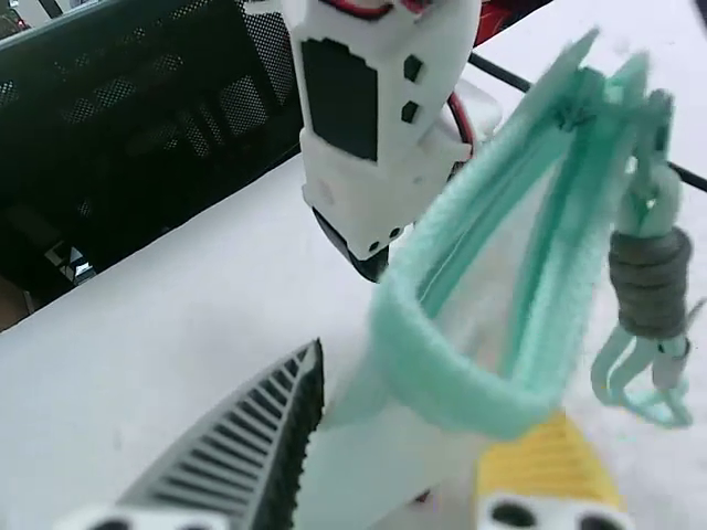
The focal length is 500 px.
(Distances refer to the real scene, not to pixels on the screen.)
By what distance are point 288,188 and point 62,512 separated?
0.331m

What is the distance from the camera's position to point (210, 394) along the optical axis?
34.4 centimetres

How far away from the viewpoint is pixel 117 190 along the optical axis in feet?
2.008

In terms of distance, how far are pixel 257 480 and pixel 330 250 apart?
0.333 meters

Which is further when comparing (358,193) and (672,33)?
(672,33)

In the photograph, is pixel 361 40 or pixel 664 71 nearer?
pixel 361 40

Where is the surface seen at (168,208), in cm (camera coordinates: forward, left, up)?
(65.4, 24.6, 8.3)

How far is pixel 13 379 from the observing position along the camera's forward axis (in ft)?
1.430

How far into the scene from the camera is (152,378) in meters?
0.376

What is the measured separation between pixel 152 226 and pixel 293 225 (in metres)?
0.293

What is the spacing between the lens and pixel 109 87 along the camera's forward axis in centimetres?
51.5

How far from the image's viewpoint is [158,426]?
339 mm

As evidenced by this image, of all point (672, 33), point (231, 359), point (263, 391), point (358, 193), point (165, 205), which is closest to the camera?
point (263, 391)

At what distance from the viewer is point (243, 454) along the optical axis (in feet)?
0.303

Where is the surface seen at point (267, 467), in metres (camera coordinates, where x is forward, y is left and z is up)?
(0.090, 0.016, -0.035)

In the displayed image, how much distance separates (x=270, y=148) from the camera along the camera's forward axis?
26.23 inches

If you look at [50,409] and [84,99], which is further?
[84,99]

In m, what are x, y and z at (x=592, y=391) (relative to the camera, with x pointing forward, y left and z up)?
(0.256, -0.121, -0.061)

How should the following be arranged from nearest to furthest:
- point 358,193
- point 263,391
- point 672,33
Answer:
point 263,391 → point 358,193 → point 672,33

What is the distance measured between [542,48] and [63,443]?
1.931 ft

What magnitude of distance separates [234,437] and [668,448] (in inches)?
8.42

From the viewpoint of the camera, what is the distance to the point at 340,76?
13.6 centimetres

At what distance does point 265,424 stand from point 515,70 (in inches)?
21.18
